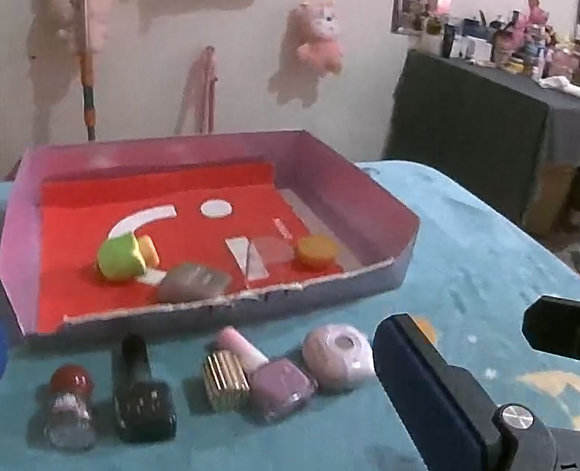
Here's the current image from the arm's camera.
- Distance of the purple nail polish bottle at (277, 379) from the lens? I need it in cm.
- Around 27.5 cm.
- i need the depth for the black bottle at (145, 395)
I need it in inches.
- Around 9.7 in.
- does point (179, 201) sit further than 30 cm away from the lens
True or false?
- True.
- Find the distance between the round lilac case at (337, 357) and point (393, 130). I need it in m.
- Around 1.593 m.
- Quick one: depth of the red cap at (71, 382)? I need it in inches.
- Around 9.4 in.
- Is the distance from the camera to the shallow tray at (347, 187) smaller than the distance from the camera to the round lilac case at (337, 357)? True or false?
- False.
